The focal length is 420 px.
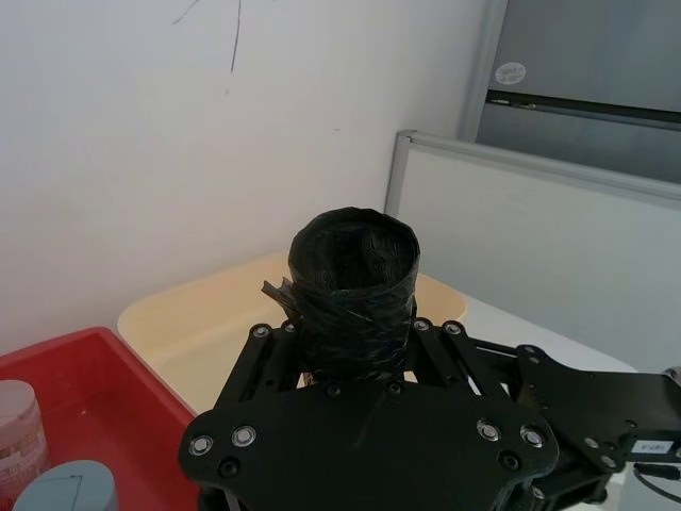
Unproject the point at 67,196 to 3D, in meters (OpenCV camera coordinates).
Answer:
(-0.259, -0.058, 0.396)

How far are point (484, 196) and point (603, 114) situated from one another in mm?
369

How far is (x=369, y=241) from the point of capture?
156 mm

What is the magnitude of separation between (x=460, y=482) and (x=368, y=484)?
0.072 feet

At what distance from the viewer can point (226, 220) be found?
559 millimetres

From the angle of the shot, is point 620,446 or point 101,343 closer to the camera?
point 620,446

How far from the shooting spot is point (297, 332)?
15.8cm

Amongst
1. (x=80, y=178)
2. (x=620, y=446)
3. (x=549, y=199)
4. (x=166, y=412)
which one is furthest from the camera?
(x=549, y=199)

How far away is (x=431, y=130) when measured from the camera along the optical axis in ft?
2.90

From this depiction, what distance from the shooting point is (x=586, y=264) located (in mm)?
688

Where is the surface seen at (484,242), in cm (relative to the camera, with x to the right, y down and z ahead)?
(26.6, -2.7, 76.7)

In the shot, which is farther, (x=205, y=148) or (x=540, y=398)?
(x=205, y=148)

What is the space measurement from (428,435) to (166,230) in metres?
0.45

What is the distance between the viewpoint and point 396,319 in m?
0.14

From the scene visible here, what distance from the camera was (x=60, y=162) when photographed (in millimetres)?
381

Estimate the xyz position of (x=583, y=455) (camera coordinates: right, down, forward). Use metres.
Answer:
(0.117, 0.095, 0.198)

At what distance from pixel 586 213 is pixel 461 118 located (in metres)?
0.42

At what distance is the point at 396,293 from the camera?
0.14 m

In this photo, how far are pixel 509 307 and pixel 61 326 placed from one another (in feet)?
2.29

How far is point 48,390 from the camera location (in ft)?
1.26

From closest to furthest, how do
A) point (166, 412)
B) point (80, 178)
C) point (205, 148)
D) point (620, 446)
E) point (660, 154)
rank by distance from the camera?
point (620, 446) → point (166, 412) → point (80, 178) → point (205, 148) → point (660, 154)

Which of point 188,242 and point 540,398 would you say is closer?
point 540,398

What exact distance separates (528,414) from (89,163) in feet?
1.41
